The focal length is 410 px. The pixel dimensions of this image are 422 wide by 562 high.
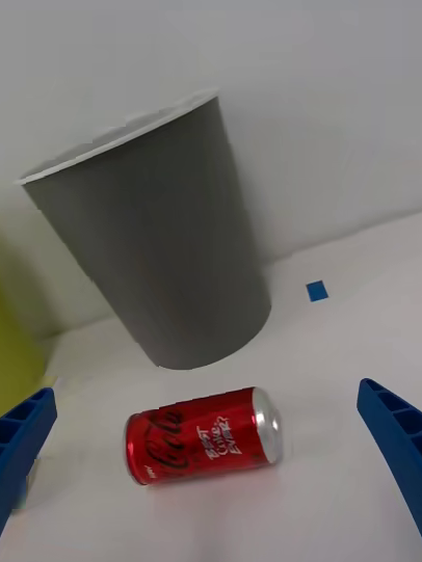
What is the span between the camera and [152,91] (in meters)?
0.445

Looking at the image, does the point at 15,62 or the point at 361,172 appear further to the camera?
the point at 361,172

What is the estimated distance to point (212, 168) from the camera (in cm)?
34.3

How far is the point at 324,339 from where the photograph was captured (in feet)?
1.251

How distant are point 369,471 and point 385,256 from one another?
26.8cm

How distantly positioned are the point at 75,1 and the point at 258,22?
7.33 inches

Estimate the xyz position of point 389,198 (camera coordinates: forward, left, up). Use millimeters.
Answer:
(511, -224, 103)

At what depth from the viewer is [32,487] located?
0.354 metres

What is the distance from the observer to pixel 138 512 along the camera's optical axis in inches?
11.63

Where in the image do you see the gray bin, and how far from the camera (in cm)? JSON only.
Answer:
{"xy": [157, 255], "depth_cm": 34.7}

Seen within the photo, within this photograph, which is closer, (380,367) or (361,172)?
(380,367)

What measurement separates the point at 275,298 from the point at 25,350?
0.304 meters

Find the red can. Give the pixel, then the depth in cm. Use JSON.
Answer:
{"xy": [204, 448], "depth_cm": 27.3}

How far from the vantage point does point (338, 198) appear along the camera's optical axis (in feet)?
1.672

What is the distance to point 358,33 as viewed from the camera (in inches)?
16.64

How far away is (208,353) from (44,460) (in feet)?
0.600

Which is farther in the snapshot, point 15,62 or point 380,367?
point 15,62

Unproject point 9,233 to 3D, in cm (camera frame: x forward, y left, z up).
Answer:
(52.2, 26.0, 6.2)

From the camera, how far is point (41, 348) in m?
0.581
